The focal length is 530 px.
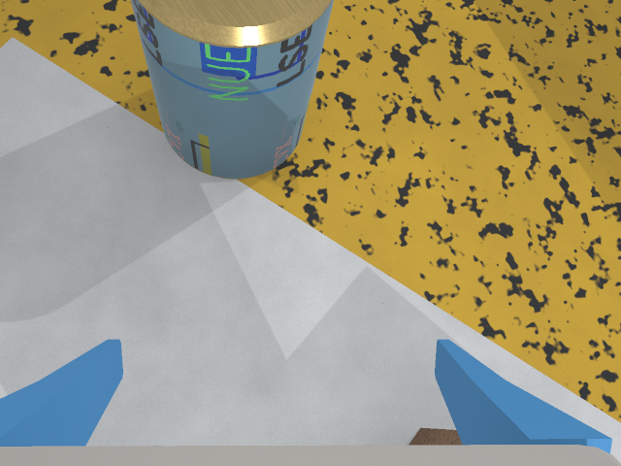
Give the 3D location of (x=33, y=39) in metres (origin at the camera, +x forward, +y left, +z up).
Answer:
(0.281, 0.147, 0.103)

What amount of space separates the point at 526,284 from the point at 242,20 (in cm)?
19.4

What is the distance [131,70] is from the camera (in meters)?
0.282

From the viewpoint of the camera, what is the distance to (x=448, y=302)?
264 mm

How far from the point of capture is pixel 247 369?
0.240 m

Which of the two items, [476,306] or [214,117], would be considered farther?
[476,306]

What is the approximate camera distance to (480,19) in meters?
0.327

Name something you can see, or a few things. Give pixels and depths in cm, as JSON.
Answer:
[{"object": "can", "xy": [233, 78], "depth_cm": 18.6}]

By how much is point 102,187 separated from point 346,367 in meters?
0.147

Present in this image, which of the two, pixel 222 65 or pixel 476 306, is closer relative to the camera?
pixel 222 65

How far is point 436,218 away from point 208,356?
0.443 feet

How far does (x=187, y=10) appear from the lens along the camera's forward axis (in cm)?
16.7

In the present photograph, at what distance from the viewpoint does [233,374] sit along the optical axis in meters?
0.238

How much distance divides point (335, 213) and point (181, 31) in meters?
0.128

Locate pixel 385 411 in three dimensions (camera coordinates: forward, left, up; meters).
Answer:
(0.242, -0.035, -0.082)

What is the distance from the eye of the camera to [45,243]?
0.808ft

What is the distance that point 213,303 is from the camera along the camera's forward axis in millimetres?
248
